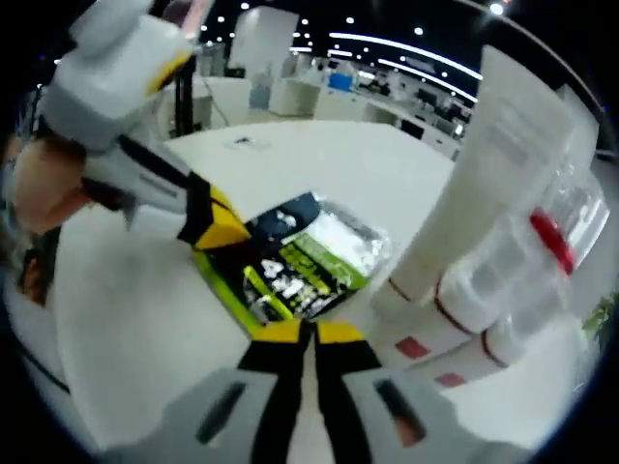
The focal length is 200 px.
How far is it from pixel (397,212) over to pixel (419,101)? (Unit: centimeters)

Looks like 514.6 cm.

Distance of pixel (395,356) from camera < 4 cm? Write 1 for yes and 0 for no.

0

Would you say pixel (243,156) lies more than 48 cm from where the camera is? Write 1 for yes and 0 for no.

0

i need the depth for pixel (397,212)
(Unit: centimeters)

The camera is 25.5 cm from pixel (397,212).

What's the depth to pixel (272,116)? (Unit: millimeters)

Approximately 2918 mm.

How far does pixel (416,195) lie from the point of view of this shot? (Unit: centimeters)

31.0 cm, roughly.

